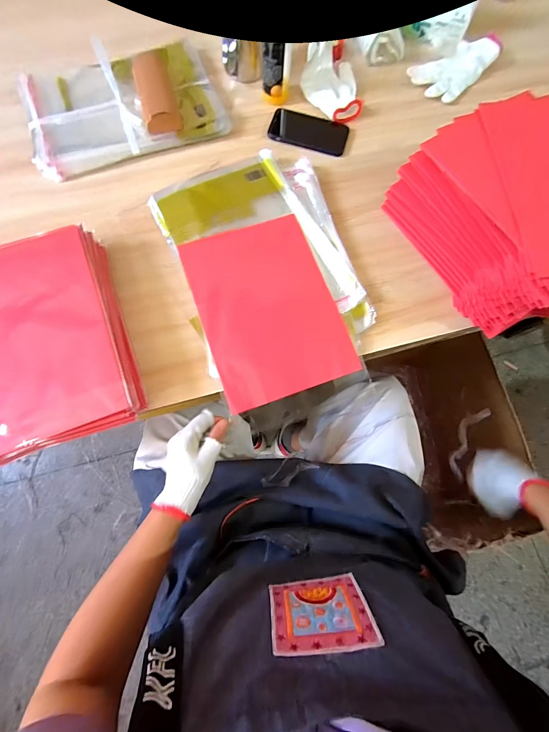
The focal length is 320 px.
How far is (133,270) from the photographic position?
0.516 m

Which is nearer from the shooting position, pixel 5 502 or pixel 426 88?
pixel 426 88

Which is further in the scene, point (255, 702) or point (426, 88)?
point (426, 88)

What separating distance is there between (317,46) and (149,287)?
0.575 m

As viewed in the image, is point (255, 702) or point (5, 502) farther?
point (5, 502)

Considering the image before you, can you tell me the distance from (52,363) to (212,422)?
0.774ft

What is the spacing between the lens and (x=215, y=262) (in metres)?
0.492

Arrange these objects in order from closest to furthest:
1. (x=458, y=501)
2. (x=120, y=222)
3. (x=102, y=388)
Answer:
(x=102, y=388) → (x=120, y=222) → (x=458, y=501)

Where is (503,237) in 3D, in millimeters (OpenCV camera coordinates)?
(311, -175, 429)

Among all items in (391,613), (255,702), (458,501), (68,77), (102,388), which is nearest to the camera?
(255,702)

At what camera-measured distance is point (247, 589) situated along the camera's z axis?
294 mm

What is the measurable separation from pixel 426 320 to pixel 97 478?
1.213 meters

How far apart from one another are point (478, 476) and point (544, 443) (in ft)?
3.577

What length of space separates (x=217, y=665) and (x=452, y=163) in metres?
0.631

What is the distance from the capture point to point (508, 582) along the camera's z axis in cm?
114.8

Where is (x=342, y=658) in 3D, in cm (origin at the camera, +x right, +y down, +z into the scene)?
(4.8, 20.5, 22.1)

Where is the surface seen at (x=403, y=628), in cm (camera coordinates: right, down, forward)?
(9.9, 20.1, 24.2)

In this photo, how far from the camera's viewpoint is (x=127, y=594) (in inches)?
13.50

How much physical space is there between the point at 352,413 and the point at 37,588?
1244 millimetres

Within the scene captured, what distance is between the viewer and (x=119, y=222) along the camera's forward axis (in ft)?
1.761

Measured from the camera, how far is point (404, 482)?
51.8cm

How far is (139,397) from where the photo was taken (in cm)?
44.7

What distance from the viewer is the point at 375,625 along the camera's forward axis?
0.797 feet
